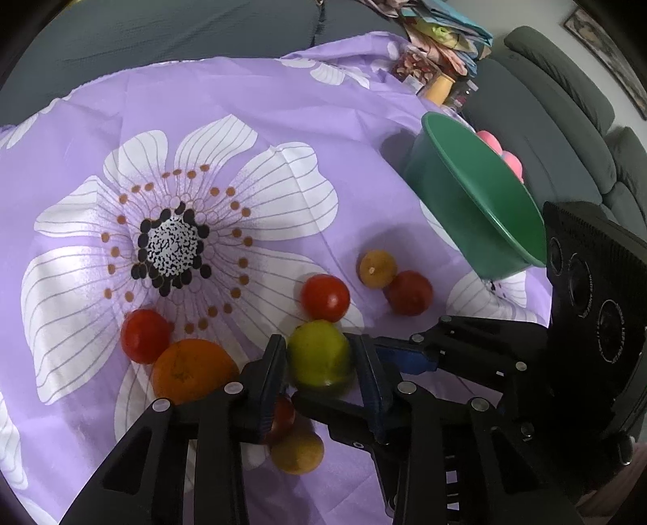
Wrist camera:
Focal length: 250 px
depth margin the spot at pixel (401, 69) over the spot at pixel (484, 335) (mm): 312
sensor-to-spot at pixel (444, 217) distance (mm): 183
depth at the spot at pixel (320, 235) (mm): 168
